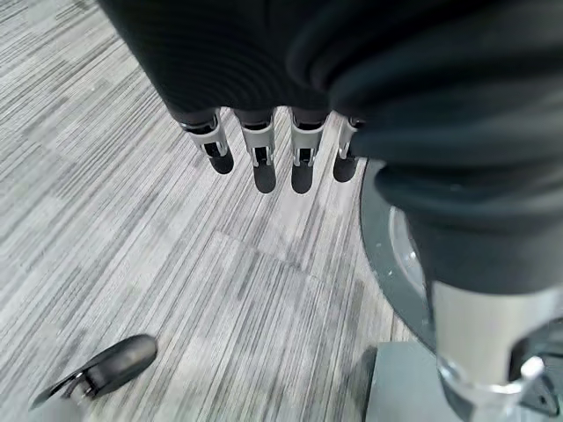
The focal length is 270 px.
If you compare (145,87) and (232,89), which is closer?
(232,89)

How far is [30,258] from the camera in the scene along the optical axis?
43.5cm

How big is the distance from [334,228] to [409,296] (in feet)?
1.05

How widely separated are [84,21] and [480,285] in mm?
933

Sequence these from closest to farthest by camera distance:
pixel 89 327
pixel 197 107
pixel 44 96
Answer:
pixel 197 107
pixel 89 327
pixel 44 96

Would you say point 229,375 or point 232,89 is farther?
point 229,375

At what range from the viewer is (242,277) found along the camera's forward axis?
54.4cm

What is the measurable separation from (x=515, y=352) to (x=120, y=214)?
574mm

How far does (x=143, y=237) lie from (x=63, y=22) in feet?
1.86

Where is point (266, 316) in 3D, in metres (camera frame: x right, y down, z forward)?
(-0.037, 0.176, 0.530)

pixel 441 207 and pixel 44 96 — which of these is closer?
pixel 441 207

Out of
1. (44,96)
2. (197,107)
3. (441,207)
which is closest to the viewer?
(441,207)

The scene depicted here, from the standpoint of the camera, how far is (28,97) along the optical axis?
20.82 inches

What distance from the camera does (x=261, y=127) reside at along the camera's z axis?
0.12m

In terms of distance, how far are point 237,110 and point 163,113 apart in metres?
0.64

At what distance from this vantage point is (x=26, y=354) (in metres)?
0.39

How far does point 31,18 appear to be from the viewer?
0.59 metres

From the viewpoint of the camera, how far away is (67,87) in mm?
568

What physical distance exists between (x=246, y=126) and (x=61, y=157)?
0.57 meters

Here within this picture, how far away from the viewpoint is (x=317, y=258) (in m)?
0.61

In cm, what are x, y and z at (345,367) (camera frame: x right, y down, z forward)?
(12.0, 28.2, 54.1)

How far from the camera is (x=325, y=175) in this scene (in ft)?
2.41

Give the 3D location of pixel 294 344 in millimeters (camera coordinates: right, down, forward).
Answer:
(18, 228, 527)
